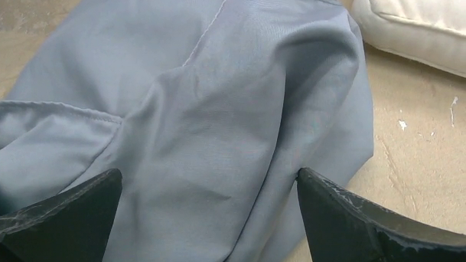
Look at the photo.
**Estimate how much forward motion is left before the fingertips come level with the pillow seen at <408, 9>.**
The pillow seen at <408, 9>: 0.118 meters.

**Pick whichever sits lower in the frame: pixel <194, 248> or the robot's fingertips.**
In the frame, pixel <194, 248> appears lower than the robot's fingertips.

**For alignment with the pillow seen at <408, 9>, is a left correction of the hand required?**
No

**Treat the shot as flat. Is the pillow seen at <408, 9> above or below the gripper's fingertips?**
The pillow seen at <408, 9> appears above the gripper's fingertips in the shot.

